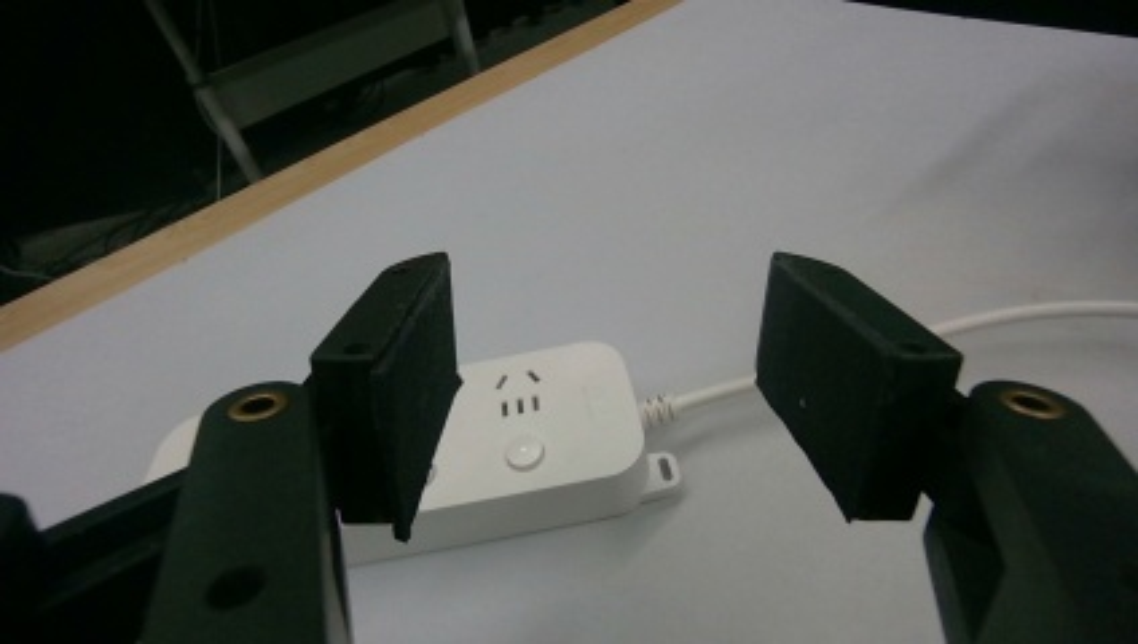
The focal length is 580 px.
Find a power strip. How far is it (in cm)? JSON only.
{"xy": [543, 462], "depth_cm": 21.9}
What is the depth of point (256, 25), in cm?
147.4
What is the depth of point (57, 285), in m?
0.42
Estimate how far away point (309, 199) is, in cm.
43.5
